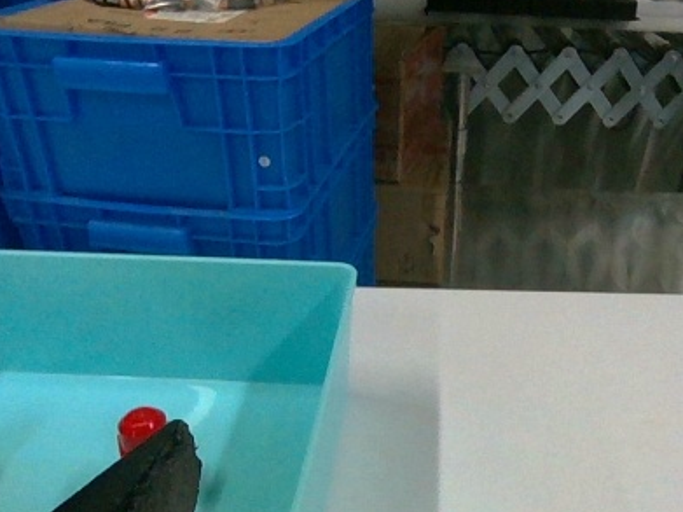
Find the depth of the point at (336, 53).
0.785 metres.
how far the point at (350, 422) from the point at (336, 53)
0.448 metres.
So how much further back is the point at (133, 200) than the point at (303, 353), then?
0.213 metres.
